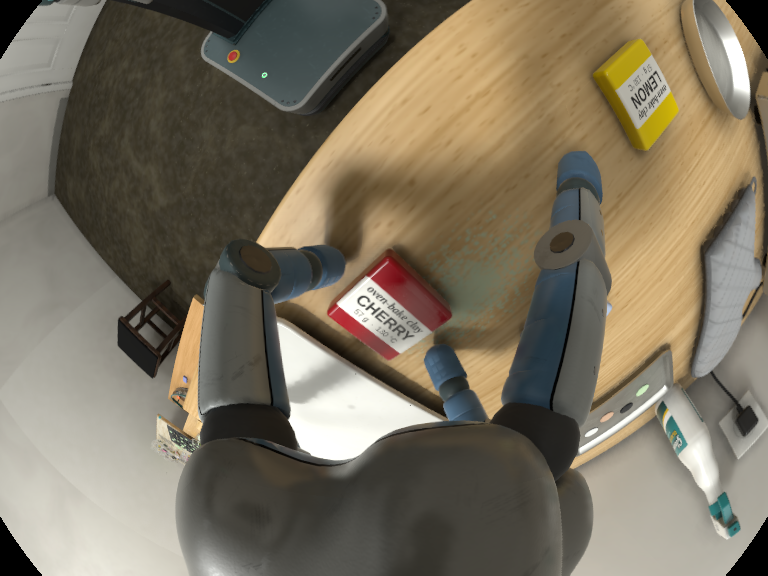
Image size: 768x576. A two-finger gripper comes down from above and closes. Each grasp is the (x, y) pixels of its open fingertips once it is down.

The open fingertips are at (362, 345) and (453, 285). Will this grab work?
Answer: Yes

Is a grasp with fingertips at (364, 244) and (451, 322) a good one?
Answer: Yes

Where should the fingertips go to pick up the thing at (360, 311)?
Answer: [[341, 264], [429, 339]]

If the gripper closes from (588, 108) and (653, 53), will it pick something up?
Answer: Yes

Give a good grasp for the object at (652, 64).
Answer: [[600, 39], [659, 142]]

